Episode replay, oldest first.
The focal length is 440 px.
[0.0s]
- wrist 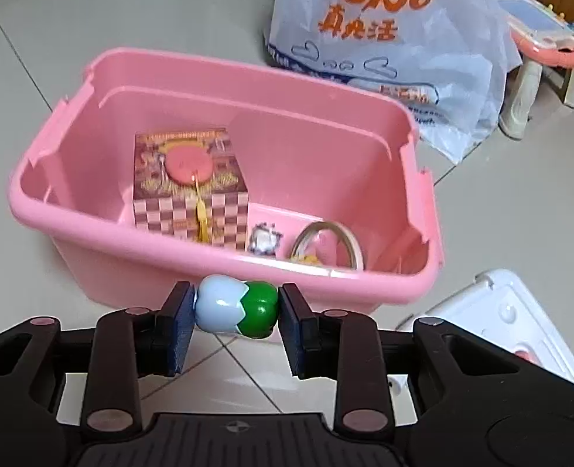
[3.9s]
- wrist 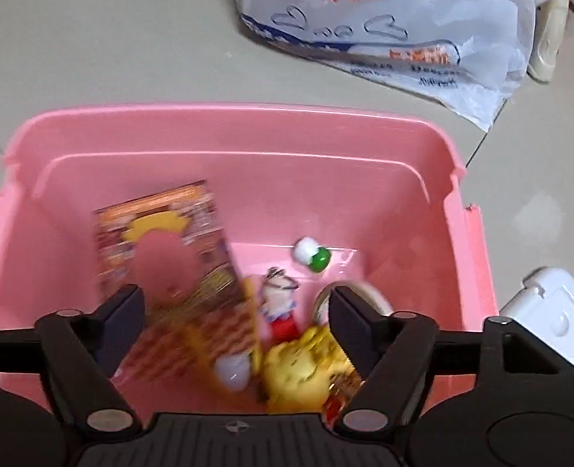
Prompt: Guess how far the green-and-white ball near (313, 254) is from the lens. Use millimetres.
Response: about 354 mm

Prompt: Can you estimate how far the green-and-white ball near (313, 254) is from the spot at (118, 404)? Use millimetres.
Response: about 294 mm

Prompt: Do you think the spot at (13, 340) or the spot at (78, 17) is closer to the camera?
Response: the spot at (13, 340)

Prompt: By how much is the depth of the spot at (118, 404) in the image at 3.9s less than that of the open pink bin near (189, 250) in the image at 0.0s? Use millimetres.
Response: 164 mm

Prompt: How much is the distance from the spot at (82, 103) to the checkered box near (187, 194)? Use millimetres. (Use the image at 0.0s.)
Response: about 109 mm

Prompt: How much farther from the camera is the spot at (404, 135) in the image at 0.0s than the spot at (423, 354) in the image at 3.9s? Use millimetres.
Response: 258 mm

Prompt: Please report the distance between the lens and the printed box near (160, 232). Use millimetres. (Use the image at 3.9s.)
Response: about 253 mm

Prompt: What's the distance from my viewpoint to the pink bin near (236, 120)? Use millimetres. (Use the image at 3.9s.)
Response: about 248 mm

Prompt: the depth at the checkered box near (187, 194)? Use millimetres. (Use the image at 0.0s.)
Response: about 302 mm

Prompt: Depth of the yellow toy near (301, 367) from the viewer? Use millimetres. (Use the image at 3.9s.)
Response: about 279 mm

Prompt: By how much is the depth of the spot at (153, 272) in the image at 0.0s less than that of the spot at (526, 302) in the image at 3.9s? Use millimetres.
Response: 87 mm

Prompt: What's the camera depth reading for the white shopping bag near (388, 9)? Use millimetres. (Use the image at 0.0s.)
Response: about 473 mm

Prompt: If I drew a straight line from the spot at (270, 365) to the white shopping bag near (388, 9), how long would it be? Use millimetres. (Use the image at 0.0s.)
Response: about 425 mm

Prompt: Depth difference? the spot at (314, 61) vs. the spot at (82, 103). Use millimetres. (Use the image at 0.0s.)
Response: about 272 mm

